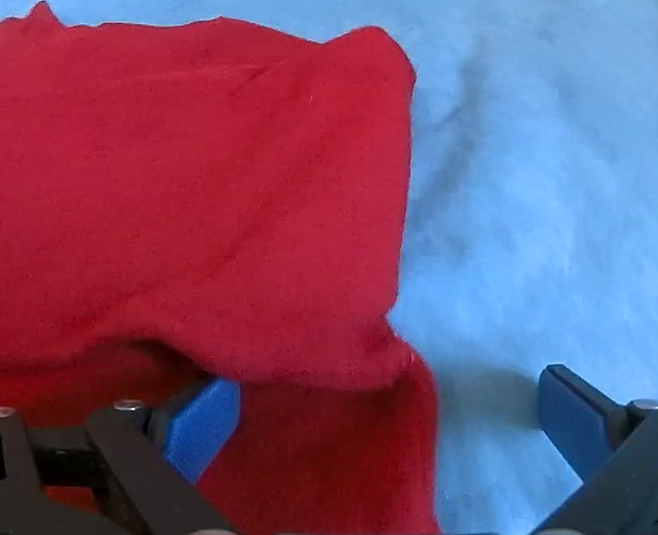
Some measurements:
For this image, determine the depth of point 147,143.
The z-distance from the camera to point 147,143 is 18.4 centimeters.

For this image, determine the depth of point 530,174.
The z-distance from the camera to point 530,174 is 20.1 centimeters.

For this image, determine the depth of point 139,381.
The z-distance from the camera to point 139,381 is 13.6 centimeters.

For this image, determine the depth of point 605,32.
The z-distance from the camera to point 605,32 is 27.3 centimeters.

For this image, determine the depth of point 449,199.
The z-distance from the camera to point 449,199 is 19.3 centimeters.

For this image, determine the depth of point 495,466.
The z-distance from the camera to point 495,466 is 13.2 centimeters.

